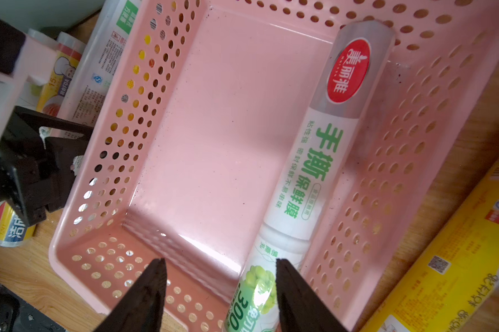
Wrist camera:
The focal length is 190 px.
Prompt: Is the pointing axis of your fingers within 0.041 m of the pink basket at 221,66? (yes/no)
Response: No

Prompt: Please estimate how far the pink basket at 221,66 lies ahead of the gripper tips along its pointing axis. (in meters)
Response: 0.199 m

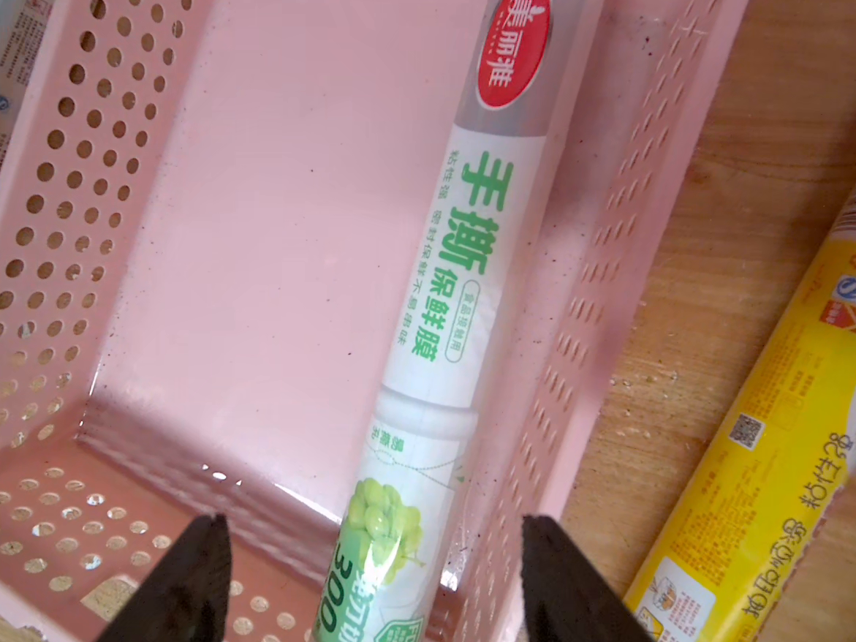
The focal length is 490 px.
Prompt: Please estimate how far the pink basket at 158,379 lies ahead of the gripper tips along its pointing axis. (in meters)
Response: 0.163 m

